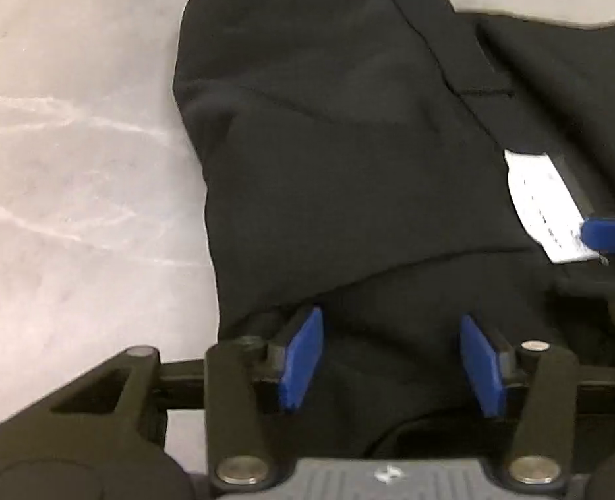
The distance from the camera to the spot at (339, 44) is 277 millimeters.
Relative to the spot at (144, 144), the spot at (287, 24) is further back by 38 millimeters.
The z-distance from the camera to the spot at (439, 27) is 283 millimeters.
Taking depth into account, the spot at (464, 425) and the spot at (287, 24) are 251 millimeters apart.
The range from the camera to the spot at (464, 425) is 150 millimeters.
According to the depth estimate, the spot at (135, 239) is 214 millimeters from the camera.
